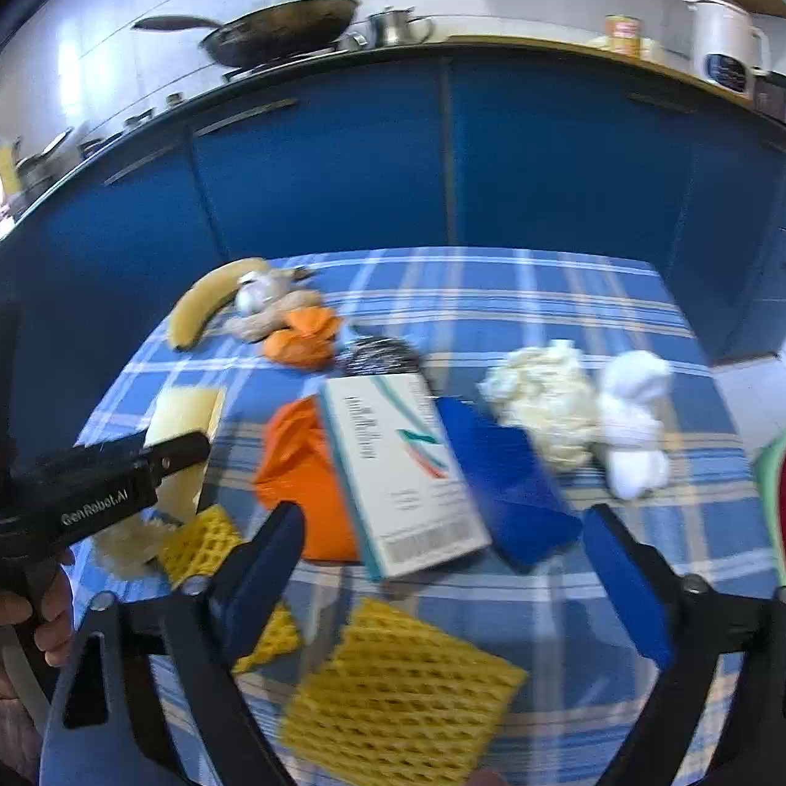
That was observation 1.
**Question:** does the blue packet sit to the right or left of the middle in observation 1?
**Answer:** right

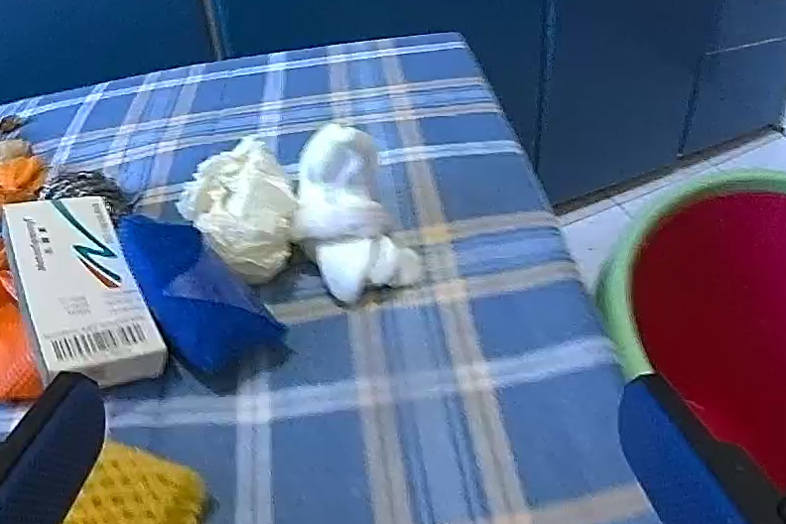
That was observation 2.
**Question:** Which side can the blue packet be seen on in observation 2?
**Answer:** left

